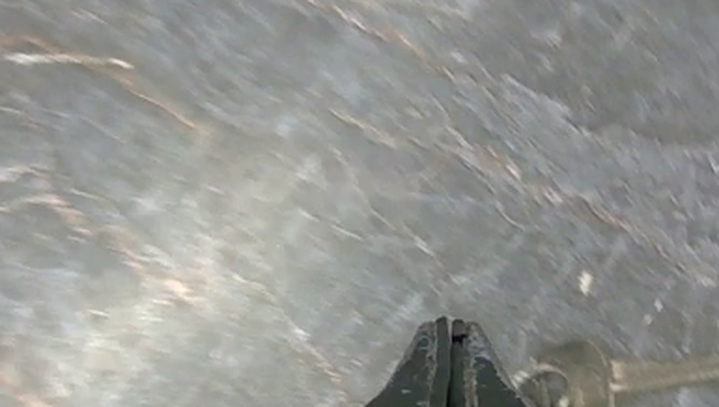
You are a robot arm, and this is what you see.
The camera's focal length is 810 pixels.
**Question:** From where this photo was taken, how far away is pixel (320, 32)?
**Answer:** ~232 mm

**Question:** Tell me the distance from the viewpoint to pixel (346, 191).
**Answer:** ~222 mm

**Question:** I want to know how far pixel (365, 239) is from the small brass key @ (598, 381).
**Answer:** ~73 mm

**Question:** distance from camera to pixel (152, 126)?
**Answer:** ~232 mm

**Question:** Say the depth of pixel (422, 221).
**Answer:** ~218 mm

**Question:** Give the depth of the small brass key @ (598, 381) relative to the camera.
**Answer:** ~204 mm

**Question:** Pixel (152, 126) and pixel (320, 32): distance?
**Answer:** ~53 mm

